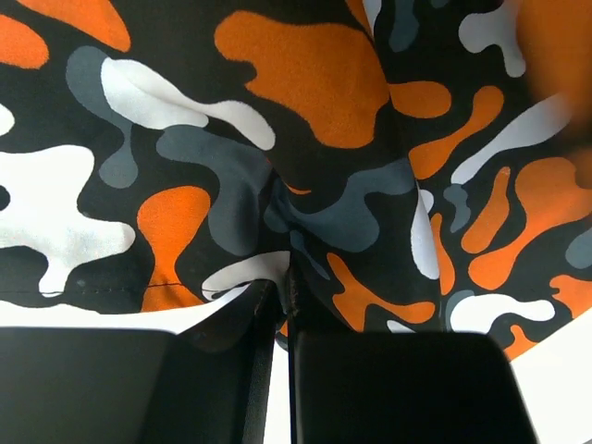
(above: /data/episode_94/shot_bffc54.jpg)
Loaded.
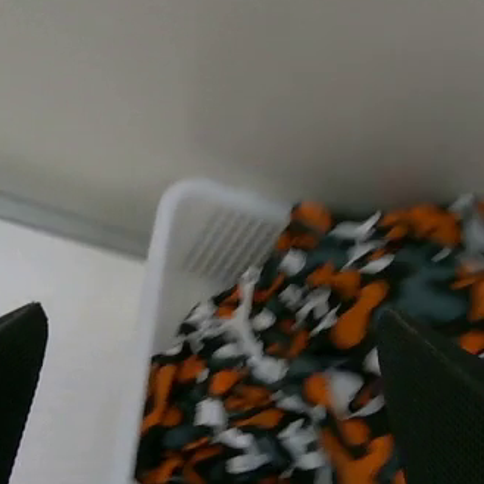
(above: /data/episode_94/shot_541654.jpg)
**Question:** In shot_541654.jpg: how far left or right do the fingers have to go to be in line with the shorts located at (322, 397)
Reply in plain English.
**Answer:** 6.9 centimeters right, roughly.

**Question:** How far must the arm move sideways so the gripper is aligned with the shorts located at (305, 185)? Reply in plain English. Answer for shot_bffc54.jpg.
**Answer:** Looks like 0.9 centimeters right.

